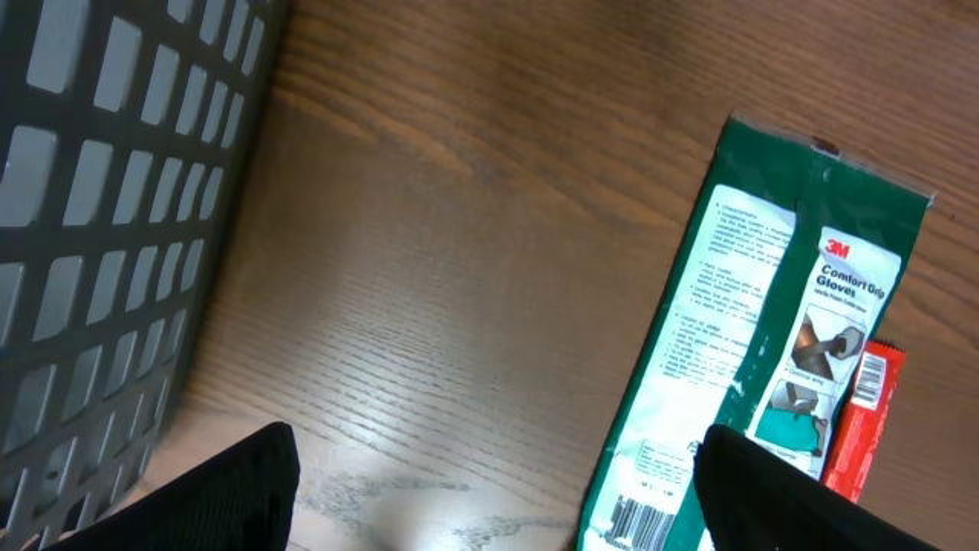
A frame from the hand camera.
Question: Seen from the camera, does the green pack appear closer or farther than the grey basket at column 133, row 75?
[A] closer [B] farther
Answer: [B]

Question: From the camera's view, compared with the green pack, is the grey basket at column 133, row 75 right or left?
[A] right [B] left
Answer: [B]

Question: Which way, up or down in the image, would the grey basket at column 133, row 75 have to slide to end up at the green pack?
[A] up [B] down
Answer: [B]

